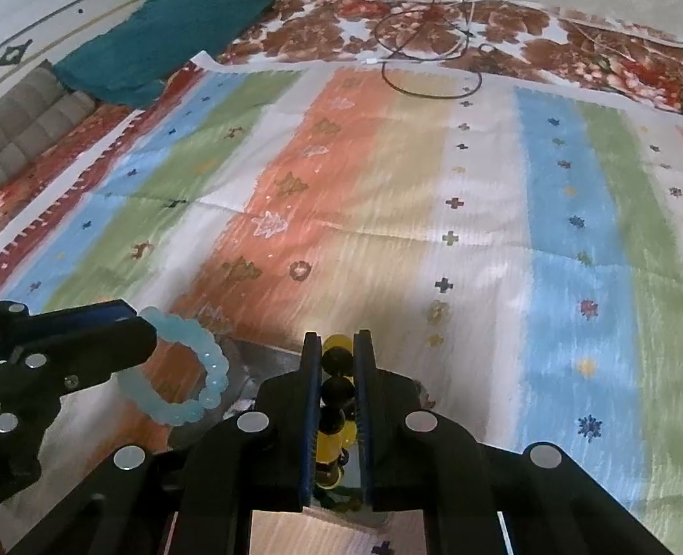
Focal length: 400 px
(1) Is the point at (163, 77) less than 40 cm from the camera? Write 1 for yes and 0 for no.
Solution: 0
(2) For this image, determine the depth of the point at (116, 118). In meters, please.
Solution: 0.653 m
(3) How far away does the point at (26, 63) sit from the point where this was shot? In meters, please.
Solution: 0.635 m
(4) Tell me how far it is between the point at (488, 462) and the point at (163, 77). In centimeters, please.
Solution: 86.0 cm
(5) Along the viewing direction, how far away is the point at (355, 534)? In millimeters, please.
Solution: 226 mm
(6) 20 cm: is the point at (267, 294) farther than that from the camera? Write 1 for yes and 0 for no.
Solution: 1
